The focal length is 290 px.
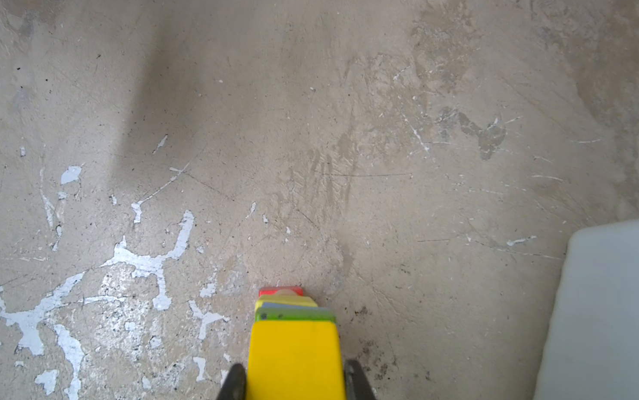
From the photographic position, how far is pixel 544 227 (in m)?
0.259

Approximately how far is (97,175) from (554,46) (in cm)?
40.7

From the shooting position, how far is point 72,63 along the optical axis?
225mm

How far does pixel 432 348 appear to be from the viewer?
0.743 feet

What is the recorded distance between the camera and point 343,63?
260 mm

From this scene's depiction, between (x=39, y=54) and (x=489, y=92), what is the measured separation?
383mm

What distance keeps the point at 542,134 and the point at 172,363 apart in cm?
34.8

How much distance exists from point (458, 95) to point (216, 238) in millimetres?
233

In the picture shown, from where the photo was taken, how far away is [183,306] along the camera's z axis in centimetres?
20.4

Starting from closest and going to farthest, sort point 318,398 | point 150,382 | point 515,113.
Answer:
point 318,398, point 150,382, point 515,113

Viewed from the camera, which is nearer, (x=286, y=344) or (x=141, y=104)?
(x=286, y=344)

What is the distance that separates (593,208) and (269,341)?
30.2 centimetres

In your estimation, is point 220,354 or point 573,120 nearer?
point 220,354

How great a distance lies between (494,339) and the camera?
235 millimetres

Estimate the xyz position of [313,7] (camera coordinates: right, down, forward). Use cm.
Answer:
(-0.7, -15.8, 26.6)

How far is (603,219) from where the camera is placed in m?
0.268

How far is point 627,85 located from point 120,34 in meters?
0.447

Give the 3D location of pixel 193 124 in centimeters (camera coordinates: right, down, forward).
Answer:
(-10.4, -5.7, 23.1)

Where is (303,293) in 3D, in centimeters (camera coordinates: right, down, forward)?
(-1.3, 6.8, 21.9)

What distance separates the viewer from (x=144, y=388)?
0.190m

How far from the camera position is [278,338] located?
0.092m

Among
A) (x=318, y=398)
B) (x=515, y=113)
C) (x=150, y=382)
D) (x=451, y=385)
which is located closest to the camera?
(x=318, y=398)

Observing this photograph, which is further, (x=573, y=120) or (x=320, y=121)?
(x=573, y=120)
